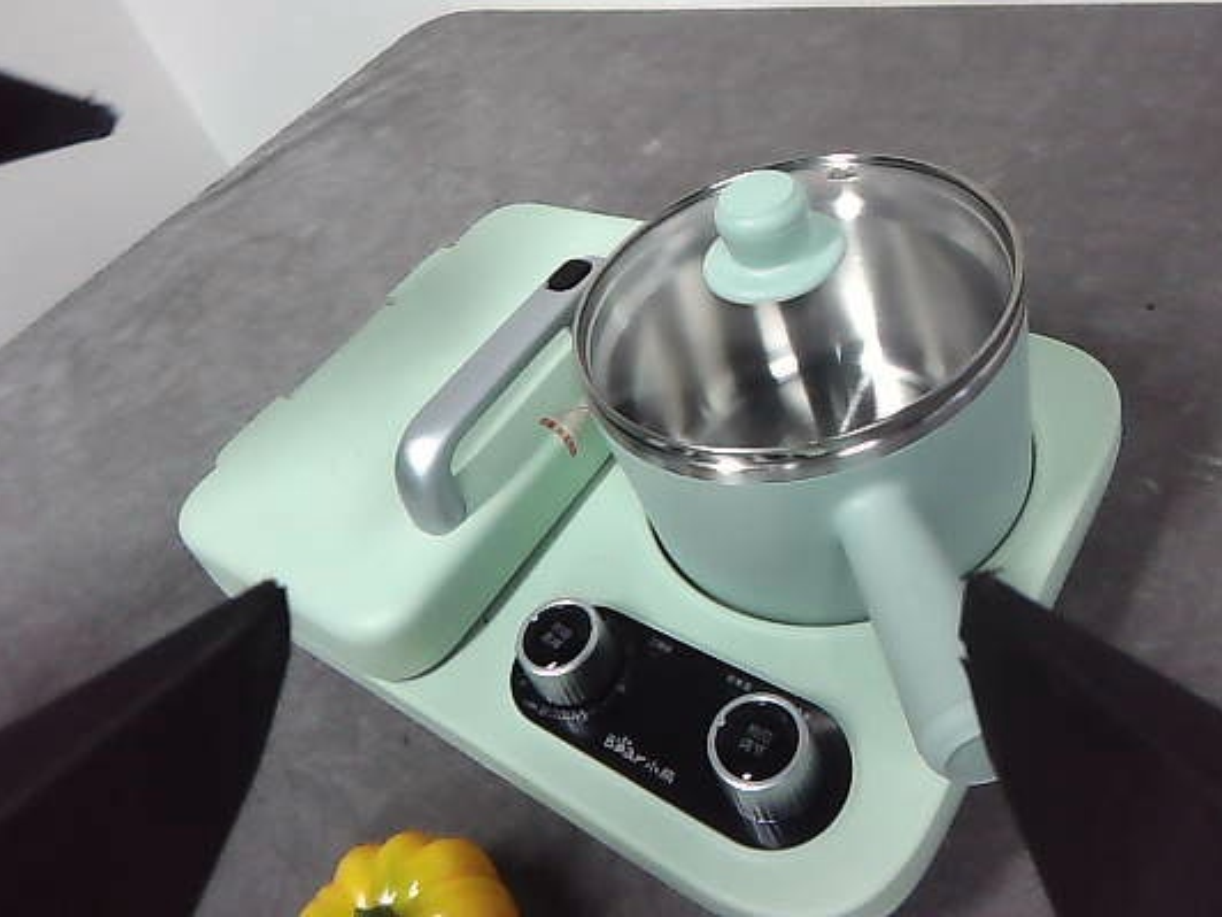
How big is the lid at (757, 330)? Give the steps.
Actual span ≈ 15.5 cm
Opposite edges: (587, 381), (1019, 254)
Span in pixels = √((1019 - 587)² + (381 - 254)²) = 450 px
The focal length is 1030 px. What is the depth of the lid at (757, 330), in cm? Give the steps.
Depth = focal length · actual span / span in pixels = 1030 · 15.5 / 450 = 35.5 cm
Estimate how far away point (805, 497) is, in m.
0.319
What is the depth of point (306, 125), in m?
1.013
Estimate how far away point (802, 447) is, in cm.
31.1
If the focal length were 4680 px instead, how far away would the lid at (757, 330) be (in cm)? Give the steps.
Depth = focal length · actual span / span in pixels = 4680 · 15.5 / 450 = 161.2 cm
